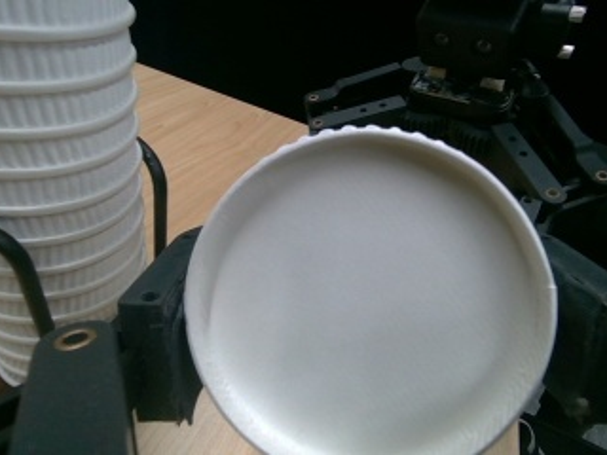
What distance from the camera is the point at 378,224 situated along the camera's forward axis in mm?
75

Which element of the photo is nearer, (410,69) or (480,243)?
(480,243)

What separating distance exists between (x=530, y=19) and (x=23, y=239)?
21.5 cm

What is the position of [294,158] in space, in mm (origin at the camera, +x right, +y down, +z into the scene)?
(-1, -12, 72)

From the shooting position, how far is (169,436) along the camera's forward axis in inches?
8.67

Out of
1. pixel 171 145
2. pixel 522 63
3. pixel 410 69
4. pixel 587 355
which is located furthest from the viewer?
pixel 171 145

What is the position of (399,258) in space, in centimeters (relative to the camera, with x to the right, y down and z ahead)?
(1.8, 0.6, 7.5)

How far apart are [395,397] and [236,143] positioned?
0.441 m

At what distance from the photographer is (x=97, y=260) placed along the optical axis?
17.5 centimetres

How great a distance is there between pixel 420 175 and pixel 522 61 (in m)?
0.149

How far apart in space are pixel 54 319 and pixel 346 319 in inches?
6.13

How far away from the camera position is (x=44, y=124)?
0.132 meters

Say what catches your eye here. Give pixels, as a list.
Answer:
- black wire holder (10, 245)

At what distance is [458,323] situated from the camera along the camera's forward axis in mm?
74

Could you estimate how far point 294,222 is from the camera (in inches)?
2.98

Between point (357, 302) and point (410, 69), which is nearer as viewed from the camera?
point (357, 302)

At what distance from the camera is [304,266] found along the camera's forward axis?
7.7 centimetres

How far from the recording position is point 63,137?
5.45 inches
